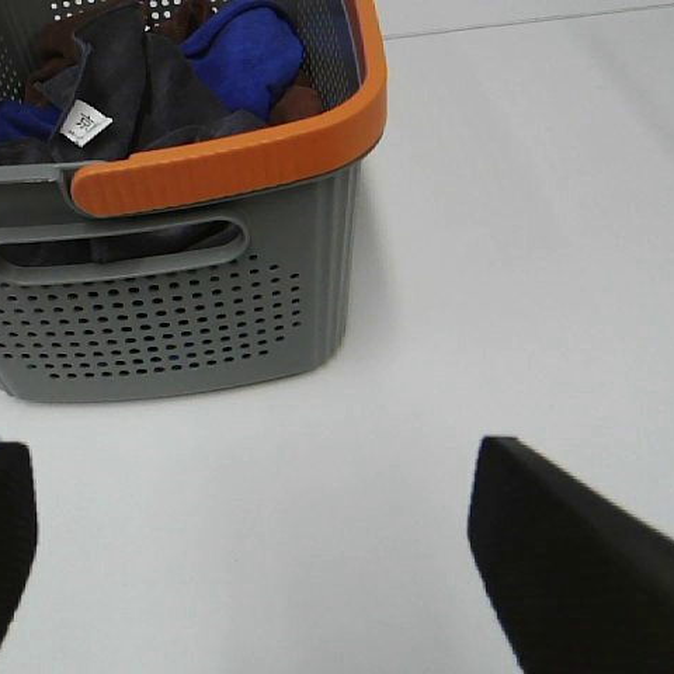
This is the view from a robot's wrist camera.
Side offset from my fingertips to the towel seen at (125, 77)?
7.9 cm left
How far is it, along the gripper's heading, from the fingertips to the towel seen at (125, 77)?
approx. 39.4 cm
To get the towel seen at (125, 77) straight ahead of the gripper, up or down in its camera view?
up
